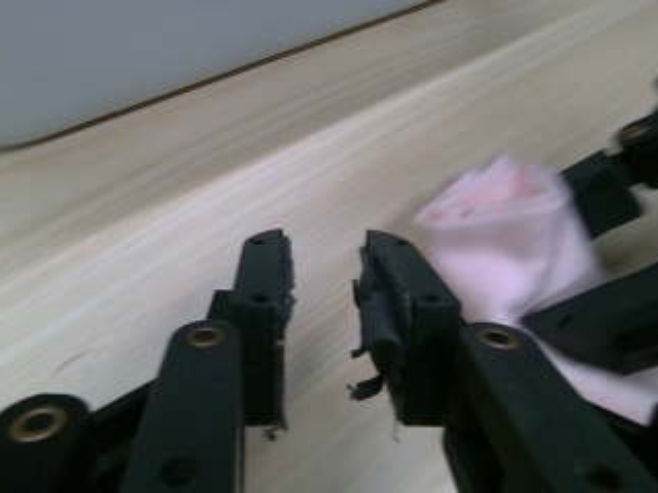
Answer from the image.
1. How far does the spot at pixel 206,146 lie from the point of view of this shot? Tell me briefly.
It's 160mm away.
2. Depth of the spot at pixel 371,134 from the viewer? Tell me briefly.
About 181mm from the camera.
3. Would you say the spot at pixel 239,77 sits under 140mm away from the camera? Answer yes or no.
No.
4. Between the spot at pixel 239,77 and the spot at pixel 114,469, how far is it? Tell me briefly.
approx 159mm
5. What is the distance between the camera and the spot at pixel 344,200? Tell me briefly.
I'd say 161mm.
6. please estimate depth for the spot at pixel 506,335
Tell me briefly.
Roughly 74mm.
